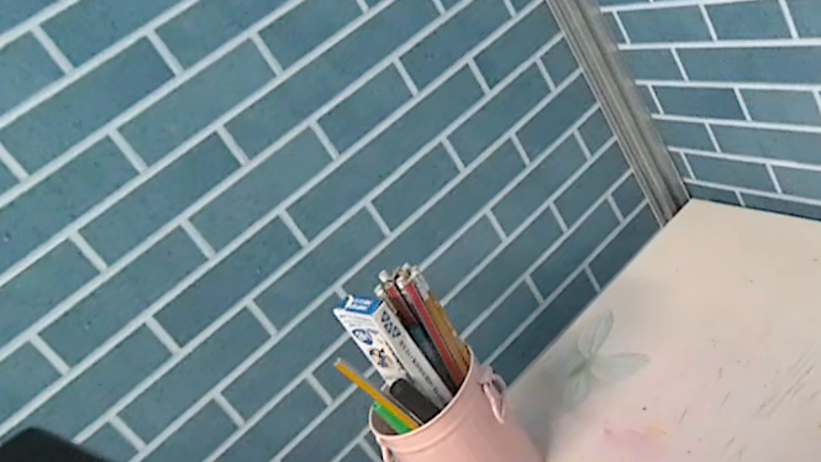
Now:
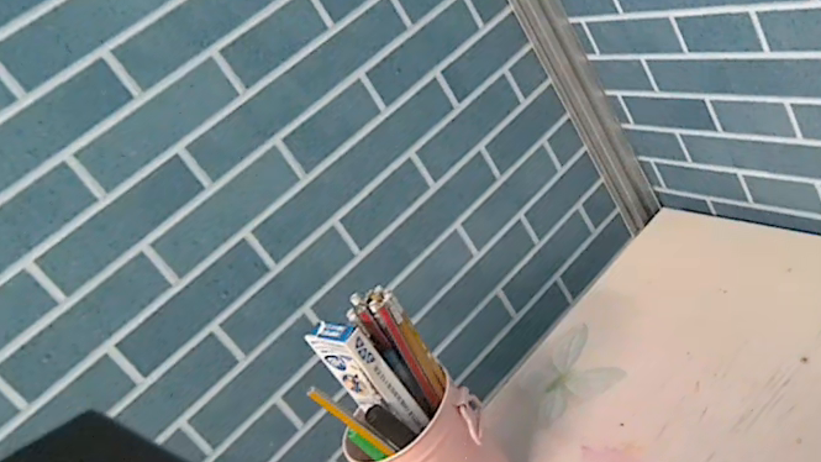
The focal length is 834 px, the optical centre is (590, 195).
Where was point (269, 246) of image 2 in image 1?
[303, 224]
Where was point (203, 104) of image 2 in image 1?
[241, 83]
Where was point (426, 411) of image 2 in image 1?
[450, 387]
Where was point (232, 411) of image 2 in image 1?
[264, 385]
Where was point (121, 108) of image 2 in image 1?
[163, 85]
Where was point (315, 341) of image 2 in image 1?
[344, 315]
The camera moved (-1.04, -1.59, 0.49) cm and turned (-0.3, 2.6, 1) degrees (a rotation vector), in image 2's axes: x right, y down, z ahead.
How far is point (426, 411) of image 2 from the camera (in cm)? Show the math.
Match in image 1: (450, 387)
Lens distortion: small, but non-square pixels can throw off triangulation
Depth by eye ≈ 62.8 cm
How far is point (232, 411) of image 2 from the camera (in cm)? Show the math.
Match in image 1: (264, 385)
Lens distortion: small, but non-square pixels can throw off triangulation
Depth by eye ≈ 69.2 cm
